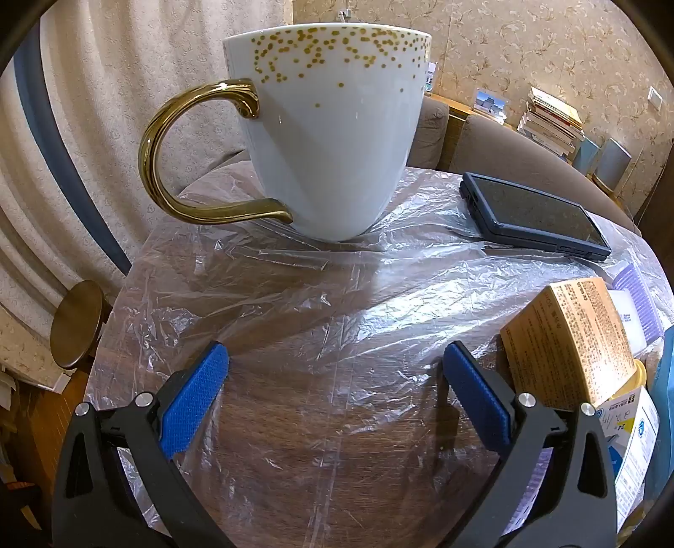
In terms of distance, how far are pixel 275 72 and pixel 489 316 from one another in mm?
145

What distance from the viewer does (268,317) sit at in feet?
0.39

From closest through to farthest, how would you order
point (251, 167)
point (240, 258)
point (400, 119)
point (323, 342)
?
point (400, 119)
point (323, 342)
point (240, 258)
point (251, 167)

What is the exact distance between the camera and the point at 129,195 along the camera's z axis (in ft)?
2.49

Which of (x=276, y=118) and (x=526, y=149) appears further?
(x=526, y=149)

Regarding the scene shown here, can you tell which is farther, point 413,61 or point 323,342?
point 323,342

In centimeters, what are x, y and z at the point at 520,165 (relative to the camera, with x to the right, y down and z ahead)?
(65.6, -39.1, 68.7)

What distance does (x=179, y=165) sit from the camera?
91.6 cm

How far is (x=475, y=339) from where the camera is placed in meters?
0.11

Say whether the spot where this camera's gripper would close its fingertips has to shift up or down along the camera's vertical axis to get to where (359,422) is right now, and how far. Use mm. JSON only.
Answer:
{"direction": "down", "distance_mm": 25}

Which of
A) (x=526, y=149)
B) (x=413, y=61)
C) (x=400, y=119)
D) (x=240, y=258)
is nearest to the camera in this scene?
(x=413, y=61)

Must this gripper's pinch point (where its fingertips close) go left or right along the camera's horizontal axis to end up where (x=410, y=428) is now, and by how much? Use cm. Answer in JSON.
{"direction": "right", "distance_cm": 3.1}

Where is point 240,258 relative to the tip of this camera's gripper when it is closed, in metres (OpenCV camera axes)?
(-0.053, -0.044, 0.007)

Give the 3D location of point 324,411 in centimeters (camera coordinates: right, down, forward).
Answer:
(-0.5, 5.5, 9.5)

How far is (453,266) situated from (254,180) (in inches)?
5.98

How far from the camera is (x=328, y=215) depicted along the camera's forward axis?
121 millimetres

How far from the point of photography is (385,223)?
15.5cm

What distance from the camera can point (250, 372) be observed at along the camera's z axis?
10.4 centimetres

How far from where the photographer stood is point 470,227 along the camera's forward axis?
156mm

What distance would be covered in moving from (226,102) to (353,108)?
1223 millimetres

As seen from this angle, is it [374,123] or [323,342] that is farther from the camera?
[323,342]

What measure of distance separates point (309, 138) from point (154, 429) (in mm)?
107

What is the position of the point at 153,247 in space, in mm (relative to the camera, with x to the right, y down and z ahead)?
(-124, -19, 144)

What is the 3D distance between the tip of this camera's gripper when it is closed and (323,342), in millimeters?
19

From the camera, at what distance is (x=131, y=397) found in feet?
0.29

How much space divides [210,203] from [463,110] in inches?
42.45

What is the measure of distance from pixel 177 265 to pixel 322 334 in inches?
3.84
